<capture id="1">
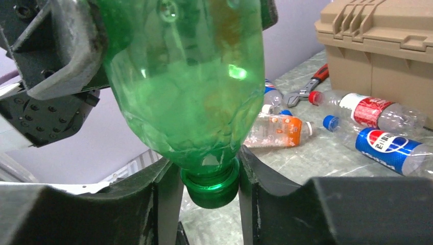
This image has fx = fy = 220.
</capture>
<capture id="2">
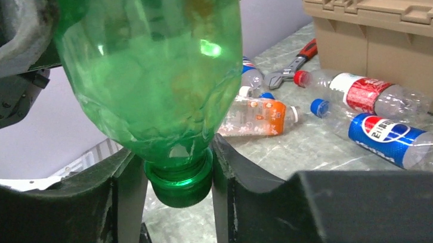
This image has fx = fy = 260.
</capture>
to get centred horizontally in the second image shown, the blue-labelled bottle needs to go left.
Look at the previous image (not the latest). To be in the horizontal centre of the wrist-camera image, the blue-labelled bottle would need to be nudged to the left.
